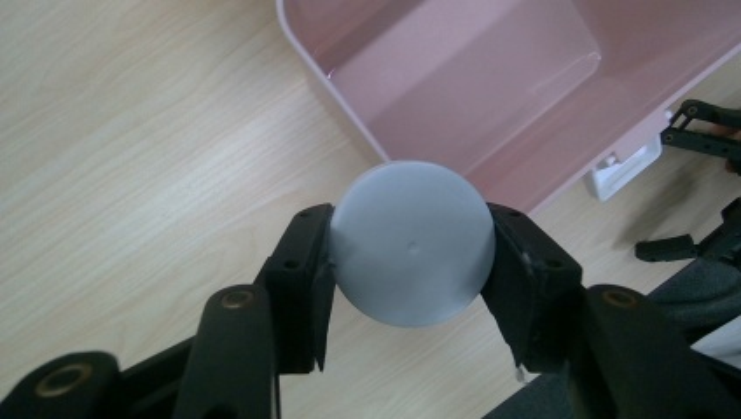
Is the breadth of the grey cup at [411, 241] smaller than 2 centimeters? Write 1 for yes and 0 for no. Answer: 0
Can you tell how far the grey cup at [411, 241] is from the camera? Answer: Its depth is about 9.0 centimeters.
